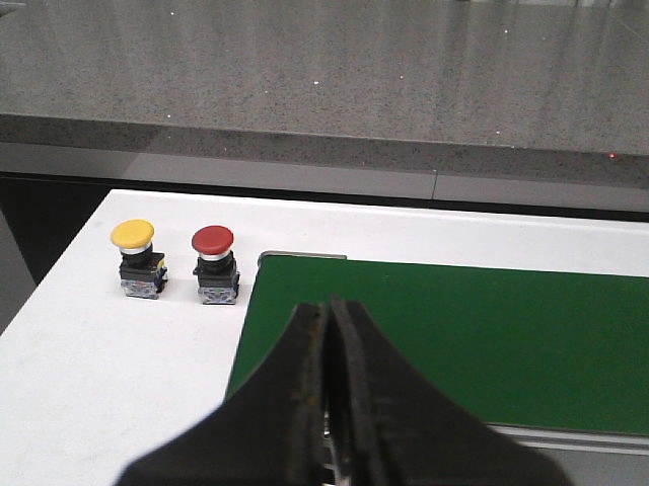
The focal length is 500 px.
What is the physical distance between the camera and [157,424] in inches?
15.63

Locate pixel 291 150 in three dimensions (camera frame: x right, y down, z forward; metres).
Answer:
(-0.041, -0.087, 0.599)

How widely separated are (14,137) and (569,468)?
680 mm

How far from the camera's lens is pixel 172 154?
24.47 inches

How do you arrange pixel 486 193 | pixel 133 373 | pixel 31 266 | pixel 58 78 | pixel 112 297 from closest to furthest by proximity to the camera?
pixel 133 373 < pixel 112 297 < pixel 486 193 < pixel 58 78 < pixel 31 266

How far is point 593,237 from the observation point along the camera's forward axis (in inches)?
23.40

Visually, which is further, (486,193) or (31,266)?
(31,266)

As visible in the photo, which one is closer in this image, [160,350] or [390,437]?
[390,437]

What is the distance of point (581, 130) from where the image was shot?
23.65 inches

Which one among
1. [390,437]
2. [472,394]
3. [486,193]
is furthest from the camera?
[486,193]

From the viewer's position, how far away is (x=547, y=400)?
34.1 cm

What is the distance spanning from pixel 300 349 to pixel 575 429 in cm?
30.9

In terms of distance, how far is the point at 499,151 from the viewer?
0.57m

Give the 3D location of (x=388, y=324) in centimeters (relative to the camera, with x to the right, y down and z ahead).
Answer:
(4.9, 8.0, 39.1)

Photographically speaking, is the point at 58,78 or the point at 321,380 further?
the point at 58,78

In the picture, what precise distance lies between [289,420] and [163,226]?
56.3cm

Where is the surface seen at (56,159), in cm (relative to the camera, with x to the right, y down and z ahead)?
(-34.5, -8.1, 64.6)

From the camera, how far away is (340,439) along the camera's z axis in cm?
16.9

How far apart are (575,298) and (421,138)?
249 millimetres

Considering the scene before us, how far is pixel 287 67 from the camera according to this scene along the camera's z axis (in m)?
0.75

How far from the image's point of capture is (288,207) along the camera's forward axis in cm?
63.2

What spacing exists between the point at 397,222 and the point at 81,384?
0.37 meters

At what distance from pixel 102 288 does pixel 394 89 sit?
44.4cm
